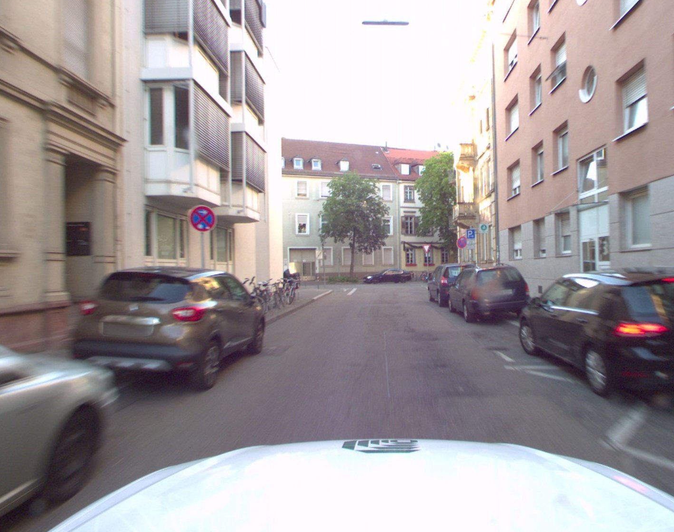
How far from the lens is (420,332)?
10.7m

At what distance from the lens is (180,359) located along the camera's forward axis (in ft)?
19.4

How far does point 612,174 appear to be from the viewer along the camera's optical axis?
11006 millimetres

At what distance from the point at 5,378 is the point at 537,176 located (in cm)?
1763

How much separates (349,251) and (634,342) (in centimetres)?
4939

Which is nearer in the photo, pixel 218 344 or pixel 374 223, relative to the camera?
pixel 218 344

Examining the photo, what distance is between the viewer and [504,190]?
21009 millimetres

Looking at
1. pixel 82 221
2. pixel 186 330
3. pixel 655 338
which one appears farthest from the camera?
pixel 82 221

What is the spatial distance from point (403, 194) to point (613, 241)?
4558 centimetres

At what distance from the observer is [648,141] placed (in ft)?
31.0

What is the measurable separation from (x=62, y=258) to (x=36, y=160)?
174 cm

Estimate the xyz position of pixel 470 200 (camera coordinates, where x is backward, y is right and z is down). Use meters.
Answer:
(-29.02, 8.69, -4.18)

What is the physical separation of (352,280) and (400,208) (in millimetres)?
13492

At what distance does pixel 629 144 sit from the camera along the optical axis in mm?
10177

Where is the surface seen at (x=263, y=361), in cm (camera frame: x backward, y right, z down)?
(-801, -120, 161)

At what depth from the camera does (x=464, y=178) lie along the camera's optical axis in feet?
104

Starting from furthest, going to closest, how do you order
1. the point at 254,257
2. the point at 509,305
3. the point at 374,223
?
the point at 374,223, the point at 254,257, the point at 509,305

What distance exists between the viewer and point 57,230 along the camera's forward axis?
8886mm

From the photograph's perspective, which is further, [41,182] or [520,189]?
[520,189]

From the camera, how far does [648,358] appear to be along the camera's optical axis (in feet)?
14.8

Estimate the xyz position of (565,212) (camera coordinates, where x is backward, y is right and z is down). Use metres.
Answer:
(-14.44, 7.50, -1.72)

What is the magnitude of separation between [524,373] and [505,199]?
53.9ft

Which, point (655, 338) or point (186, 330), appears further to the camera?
point (186, 330)
